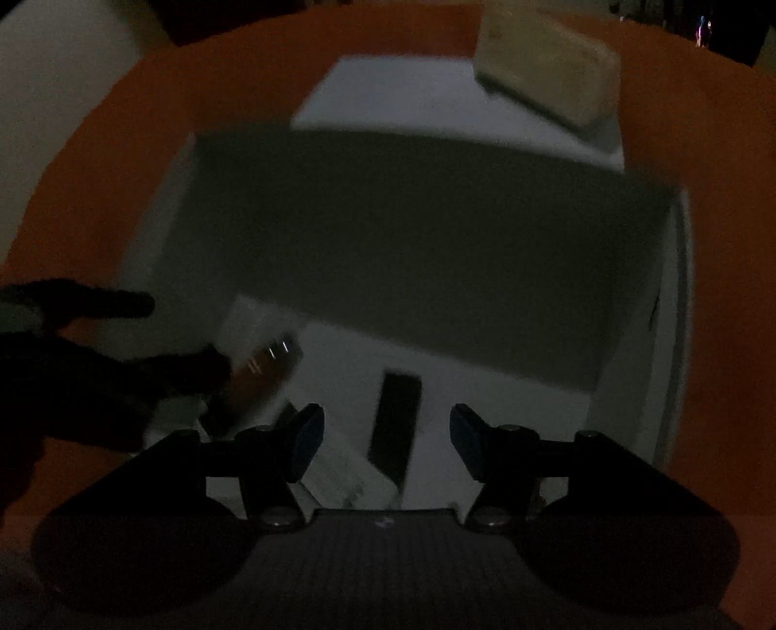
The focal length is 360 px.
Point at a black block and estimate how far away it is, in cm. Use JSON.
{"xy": [396, 427], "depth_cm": 26.8}
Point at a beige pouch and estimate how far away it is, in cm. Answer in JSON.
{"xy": [548, 78], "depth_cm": 24.4}
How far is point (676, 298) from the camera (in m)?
0.14
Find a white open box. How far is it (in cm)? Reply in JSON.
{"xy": [677, 301], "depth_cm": 13.6}
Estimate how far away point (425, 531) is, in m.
0.05
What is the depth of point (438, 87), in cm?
33.6
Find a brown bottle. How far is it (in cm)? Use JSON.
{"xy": [252, 373], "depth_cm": 29.8}
